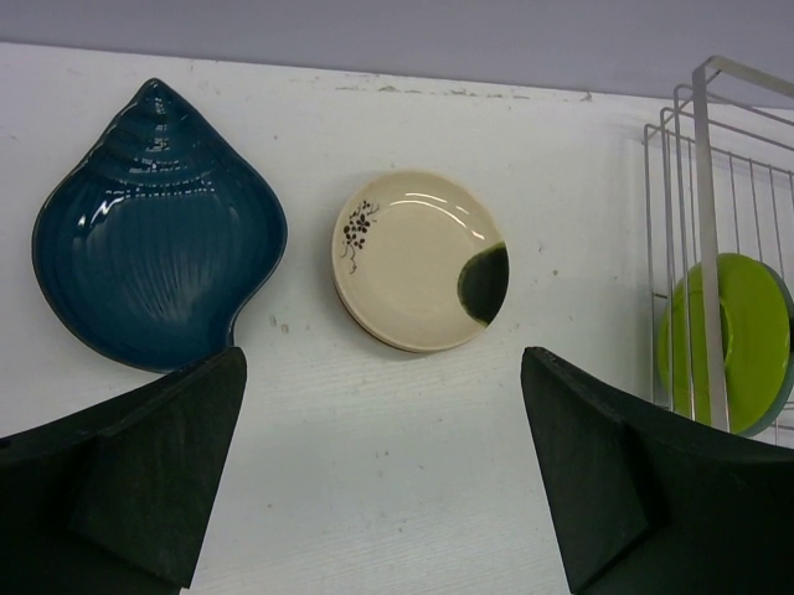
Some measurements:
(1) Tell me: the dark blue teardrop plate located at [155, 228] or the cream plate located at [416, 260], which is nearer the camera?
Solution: Closer: the dark blue teardrop plate
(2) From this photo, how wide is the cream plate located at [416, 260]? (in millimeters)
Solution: Around 148 millimeters, I'd say.
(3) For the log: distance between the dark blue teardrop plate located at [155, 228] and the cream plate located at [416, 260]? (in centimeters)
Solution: Approximately 19.7 centimeters.
